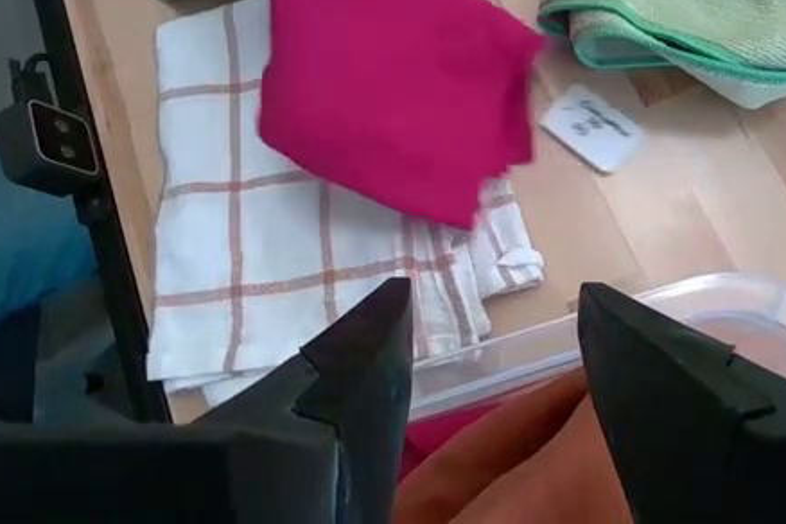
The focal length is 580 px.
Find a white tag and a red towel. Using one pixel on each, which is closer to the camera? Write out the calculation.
White tag: pixel (591, 128), depth ≈ 32.8 cm
Red towel: pixel (395, 76), depth ≈ 29.3 cm
Depths: 29.3 < 32.8
Closer: red towel
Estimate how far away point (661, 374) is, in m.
0.07
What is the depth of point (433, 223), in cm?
31.1
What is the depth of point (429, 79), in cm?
30.0
